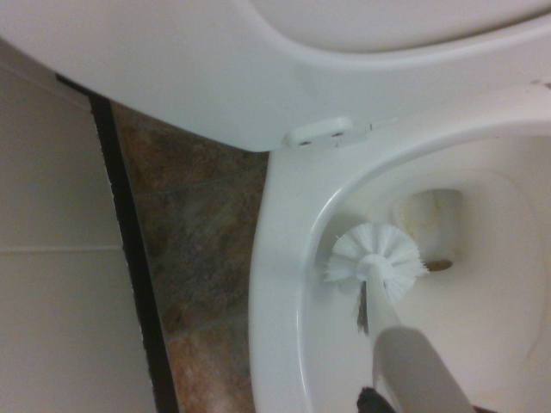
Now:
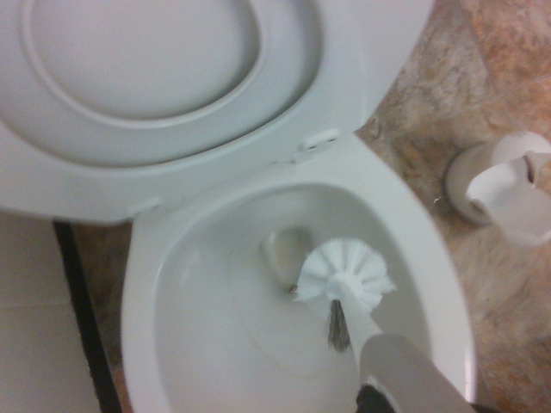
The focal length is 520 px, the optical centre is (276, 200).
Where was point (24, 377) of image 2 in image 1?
[68, 353]
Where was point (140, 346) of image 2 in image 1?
[276, 338]
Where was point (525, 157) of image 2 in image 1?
out of view
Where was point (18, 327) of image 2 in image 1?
[62, 280]
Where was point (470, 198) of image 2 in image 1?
out of view
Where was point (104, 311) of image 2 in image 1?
[160, 263]
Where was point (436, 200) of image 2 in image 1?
out of view
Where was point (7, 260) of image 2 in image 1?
[49, 183]
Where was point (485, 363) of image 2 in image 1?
out of view
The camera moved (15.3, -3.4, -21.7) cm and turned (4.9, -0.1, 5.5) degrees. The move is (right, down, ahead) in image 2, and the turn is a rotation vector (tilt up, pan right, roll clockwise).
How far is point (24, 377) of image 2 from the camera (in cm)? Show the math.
Match in image 1: (68, 353)
Lens distortion: small
Without the rotation = (68, 353) rotated by (-4.9, 0.1, -5.5) degrees = (81, 423)
Disparity in x = 81 - 24 = 57 px
Pixels from centre = 81 - 276 = -195 px
Depth = (focal length * move right - pixels from centre * move ahead) / disparity = (520 * 15.3 - (-195) * (-21.7)) / 57 = (7956 - 4231.5) / 57 = 3724.5 / 57 = 65.3 cm
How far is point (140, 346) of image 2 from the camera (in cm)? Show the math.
Match in image 1: (276, 338)
Lens distortion: small
Without the rotation = (276, 338) rotated by (-4.9, 0.1, -5.5) degrees = (293, 386)
Disparity in x = 293 - 140 = 153 px
Pixels from centre = 293 - 276 = 17 px
Depth = (focal length * move right - pixels from centre * move ahead) / disparity = (520 * 15.3 - 17 * (-21.7)) / 153 = (7956 - (-368.9)) / 153 = 8324.9 / 153 = 54.4 cm
